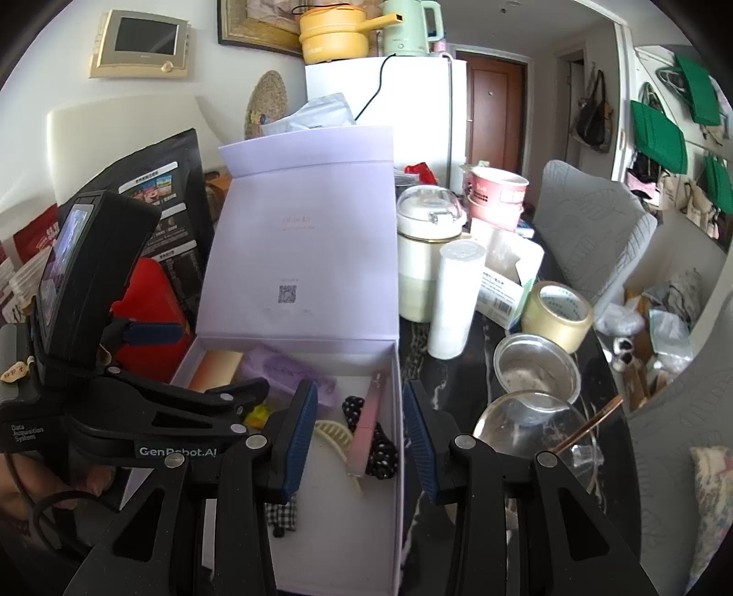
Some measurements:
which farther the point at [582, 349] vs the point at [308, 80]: the point at [308, 80]
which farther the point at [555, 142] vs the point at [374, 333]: the point at [555, 142]
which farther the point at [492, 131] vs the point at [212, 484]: the point at [492, 131]
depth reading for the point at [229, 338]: 279 millimetres
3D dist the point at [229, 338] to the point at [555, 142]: 3267 millimetres
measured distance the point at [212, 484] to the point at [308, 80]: 1016 millimetres
